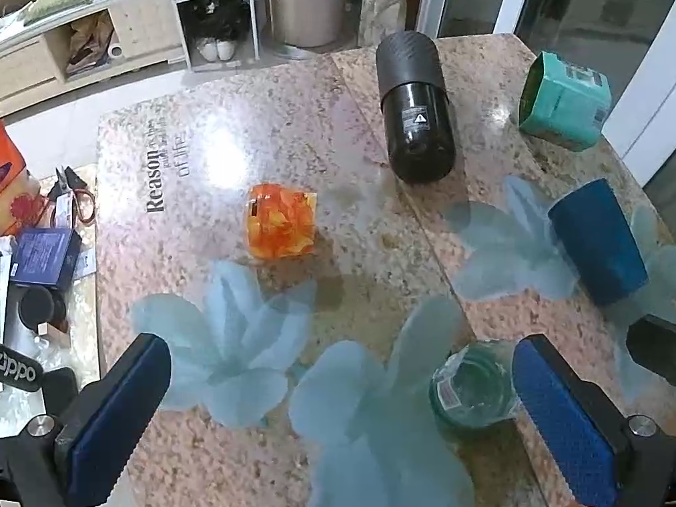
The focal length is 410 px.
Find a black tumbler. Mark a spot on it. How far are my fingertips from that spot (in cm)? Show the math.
Where the fingertips would meet: at (347, 328), depth ≈ 13.1 cm
Black tumbler: at (414, 101), depth ≈ 38.5 cm
Ahead = object depth - fingertip depth = 38.5 - 13.1 = 25.4 cm
Right of the fingertips ≈ 6.5 cm
Down from the fingertips ≈ -15.2 cm
Straight-line distance = sqrt(ahead^2 + right^2 + down^2) = sqrt(25.4^2 + 6.5^2 + (-15.2)^2) = 30.3 cm
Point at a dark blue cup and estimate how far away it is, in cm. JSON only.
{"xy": [591, 227], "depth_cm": 33.7}
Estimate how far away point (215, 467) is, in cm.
26.9
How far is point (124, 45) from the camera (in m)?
1.433
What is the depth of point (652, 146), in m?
0.677
